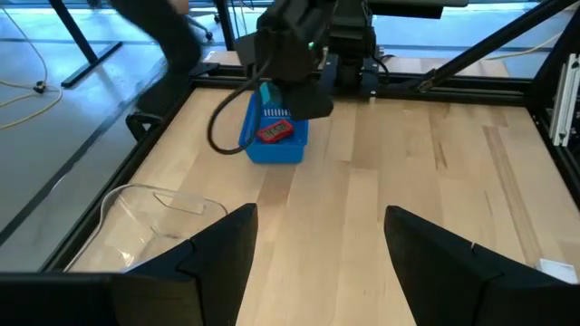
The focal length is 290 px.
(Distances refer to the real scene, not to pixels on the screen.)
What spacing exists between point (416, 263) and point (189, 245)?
62 millimetres

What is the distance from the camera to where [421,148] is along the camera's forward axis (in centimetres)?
52.0

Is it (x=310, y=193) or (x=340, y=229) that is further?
(x=310, y=193)

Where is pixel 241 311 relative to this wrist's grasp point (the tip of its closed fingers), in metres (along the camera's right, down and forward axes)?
(-0.073, 0.162, 0.252)

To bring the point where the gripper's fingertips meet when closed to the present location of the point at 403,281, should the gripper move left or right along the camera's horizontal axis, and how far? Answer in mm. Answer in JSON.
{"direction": "right", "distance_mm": 24}

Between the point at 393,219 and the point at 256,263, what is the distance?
33.6cm

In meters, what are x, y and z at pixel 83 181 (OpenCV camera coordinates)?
(-1.217, 0.090, 1.693)

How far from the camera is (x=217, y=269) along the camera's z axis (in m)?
0.067

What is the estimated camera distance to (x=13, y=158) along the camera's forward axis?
186.3 cm

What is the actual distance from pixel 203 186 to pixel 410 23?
2749 mm

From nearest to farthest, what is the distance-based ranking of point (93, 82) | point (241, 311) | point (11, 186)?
point (241, 311)
point (11, 186)
point (93, 82)

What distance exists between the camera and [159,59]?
2.597 m

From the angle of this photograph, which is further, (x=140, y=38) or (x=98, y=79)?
(x=140, y=38)

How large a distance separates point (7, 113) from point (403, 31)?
10.575 ft

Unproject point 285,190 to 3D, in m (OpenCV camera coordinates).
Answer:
(-0.011, 0.040, 0.481)

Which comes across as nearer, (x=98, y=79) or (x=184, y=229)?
(x=184, y=229)

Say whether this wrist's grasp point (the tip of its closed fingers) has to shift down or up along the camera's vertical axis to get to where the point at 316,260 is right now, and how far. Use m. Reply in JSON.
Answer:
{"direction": "down", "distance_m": 0.109}

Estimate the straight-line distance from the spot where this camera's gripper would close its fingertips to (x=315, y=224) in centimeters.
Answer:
33.4

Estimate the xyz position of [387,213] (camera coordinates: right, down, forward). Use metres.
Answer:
(0.034, 0.017, 0.106)

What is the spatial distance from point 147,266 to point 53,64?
350.1 centimetres

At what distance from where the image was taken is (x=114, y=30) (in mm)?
3071

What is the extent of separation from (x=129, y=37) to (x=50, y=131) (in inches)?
54.92

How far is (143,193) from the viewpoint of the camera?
19.63 inches

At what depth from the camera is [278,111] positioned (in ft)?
1.959

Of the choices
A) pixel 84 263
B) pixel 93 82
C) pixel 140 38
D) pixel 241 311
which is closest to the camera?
pixel 241 311

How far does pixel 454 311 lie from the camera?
6.7 centimetres

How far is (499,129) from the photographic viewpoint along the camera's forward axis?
0.538 metres
